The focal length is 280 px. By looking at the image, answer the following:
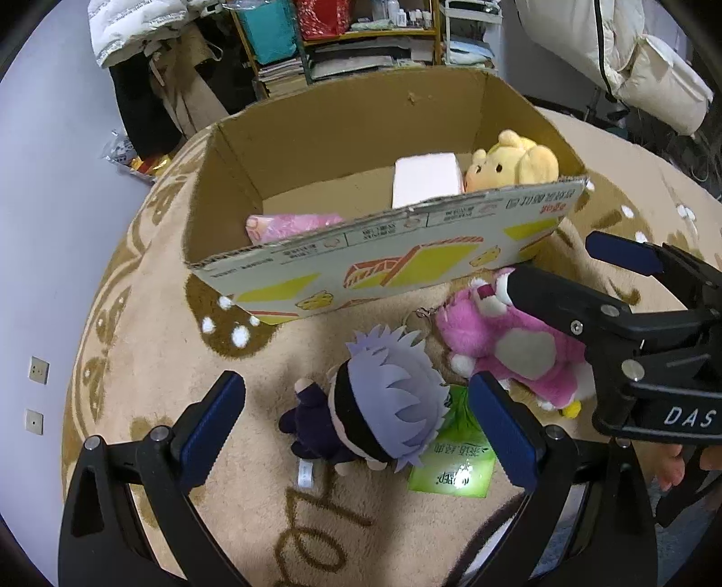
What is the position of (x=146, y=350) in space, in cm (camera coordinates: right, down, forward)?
(-21.6, 5.7, 22.2)

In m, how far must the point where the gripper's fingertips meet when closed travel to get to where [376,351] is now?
0.029

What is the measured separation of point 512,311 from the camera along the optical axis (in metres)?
0.148

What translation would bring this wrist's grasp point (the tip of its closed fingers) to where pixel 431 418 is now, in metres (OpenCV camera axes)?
(0.039, 0.030, 0.002)

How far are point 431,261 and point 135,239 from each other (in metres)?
0.417

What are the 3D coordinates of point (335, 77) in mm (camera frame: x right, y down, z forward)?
(-80, -823, 821)

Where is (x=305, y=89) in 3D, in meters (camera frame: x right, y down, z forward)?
(-0.040, -0.159, 0.171)

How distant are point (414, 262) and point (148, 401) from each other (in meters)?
0.270

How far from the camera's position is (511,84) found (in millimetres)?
889

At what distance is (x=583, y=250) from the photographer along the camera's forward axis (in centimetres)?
20.6

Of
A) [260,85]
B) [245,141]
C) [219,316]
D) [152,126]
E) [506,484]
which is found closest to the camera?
[506,484]

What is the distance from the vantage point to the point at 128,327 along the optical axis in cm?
23.5

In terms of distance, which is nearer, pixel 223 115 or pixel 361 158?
pixel 361 158

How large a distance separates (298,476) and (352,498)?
41 millimetres

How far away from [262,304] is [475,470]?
17.4 centimetres

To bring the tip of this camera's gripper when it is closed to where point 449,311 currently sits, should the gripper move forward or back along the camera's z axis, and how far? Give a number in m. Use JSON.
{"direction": "forward", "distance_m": 0.038}

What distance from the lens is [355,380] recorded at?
0.146m

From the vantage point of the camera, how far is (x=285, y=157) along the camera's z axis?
0.228m

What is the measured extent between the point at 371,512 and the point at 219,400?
0.144 metres

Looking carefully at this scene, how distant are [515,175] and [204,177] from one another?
207 mm

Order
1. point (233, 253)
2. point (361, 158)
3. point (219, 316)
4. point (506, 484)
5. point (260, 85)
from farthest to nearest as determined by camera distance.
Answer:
1. point (260, 85)
2. point (361, 158)
3. point (219, 316)
4. point (506, 484)
5. point (233, 253)

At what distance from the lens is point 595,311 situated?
0.065 metres

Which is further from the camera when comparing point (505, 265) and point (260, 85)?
point (260, 85)

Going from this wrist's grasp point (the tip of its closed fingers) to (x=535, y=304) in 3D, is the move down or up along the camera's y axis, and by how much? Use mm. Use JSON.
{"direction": "up", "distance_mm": 31}

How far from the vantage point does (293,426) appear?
166mm

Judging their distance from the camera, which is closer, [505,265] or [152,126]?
[505,265]

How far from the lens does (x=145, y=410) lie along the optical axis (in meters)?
0.196
